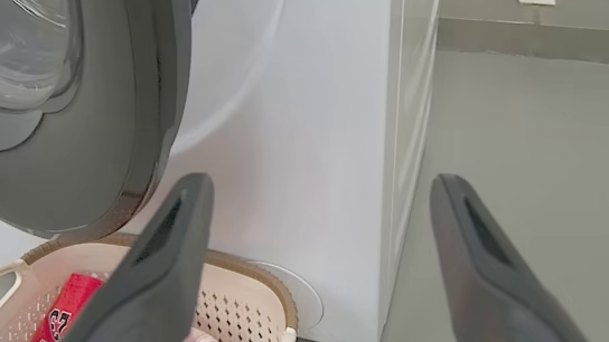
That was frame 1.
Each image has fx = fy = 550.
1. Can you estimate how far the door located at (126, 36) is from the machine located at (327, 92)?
around 17.4 cm
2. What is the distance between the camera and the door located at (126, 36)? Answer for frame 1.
around 23.6 cm
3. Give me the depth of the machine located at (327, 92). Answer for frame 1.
around 38.2 cm
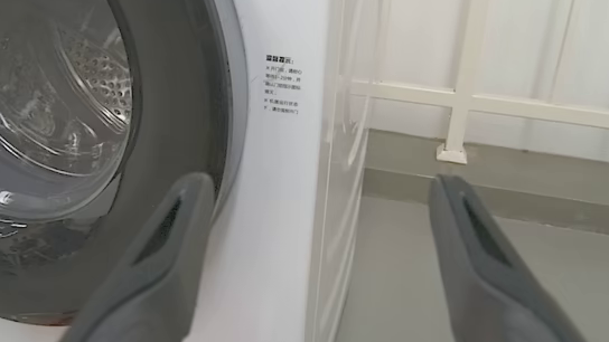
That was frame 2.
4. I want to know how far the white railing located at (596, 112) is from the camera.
around 118.5 cm
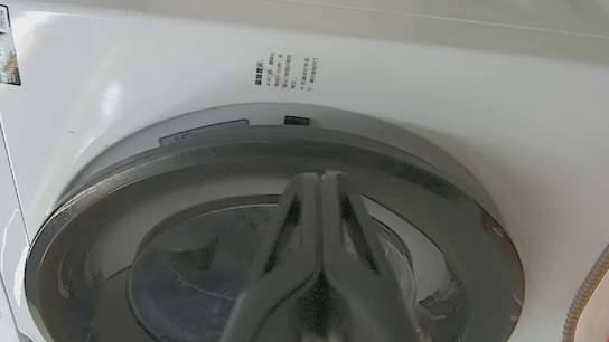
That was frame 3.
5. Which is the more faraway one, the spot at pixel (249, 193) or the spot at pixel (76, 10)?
the spot at pixel (249, 193)
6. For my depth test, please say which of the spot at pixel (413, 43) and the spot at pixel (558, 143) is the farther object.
the spot at pixel (558, 143)
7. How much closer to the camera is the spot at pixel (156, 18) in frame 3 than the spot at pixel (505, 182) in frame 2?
86.2 cm
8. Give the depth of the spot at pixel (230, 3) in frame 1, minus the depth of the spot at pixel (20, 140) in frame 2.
-18.5 cm
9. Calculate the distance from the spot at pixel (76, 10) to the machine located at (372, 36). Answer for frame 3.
around 21.9 cm
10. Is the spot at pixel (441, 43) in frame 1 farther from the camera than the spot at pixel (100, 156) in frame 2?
yes
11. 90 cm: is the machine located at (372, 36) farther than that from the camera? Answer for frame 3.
no
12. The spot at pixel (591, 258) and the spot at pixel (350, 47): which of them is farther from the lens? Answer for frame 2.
the spot at pixel (591, 258)
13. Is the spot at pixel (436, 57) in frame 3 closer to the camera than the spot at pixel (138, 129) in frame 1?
no
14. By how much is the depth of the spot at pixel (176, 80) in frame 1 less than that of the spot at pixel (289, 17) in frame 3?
16.1 cm
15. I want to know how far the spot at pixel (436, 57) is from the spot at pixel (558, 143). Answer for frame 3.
around 14.2 cm
